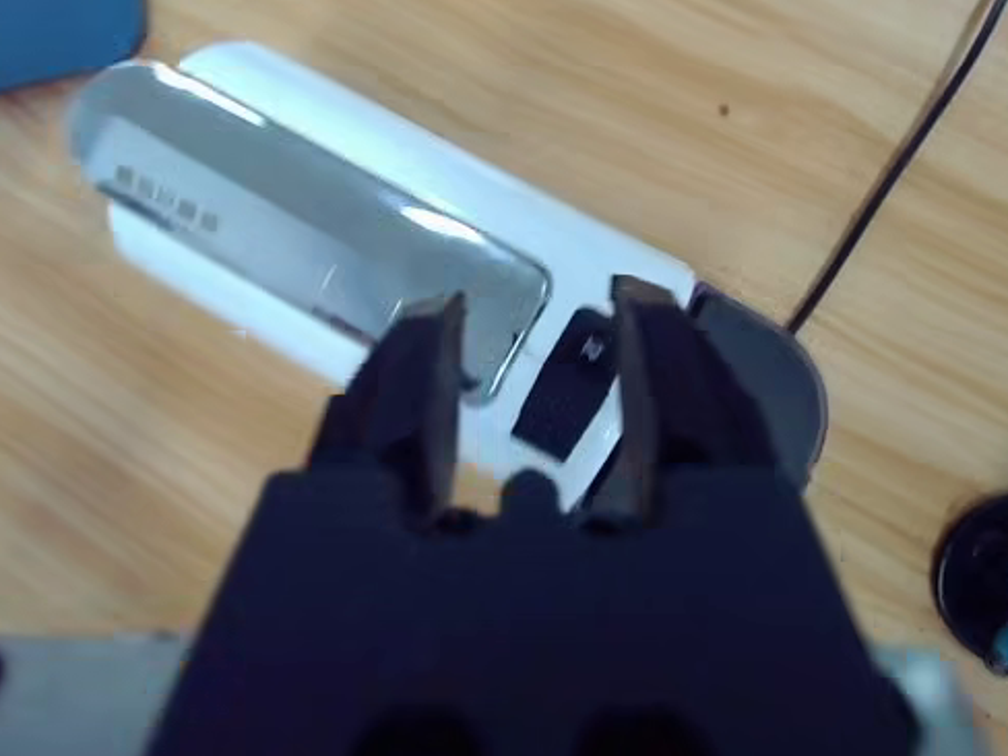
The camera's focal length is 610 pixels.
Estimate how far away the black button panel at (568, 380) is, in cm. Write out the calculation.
Real size ~ 2.1 cm
Opposite edges: (541, 366), (603, 399)
Size in the image = sqrt((603 - 541)**2 + (399 - 366)**2) = 70 px
Depth = focal length * real size / size in the image = 610 * 2.1 / 70 = 18.3 cm
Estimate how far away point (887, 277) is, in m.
0.383
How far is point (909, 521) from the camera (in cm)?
38.2
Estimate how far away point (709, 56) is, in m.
0.396
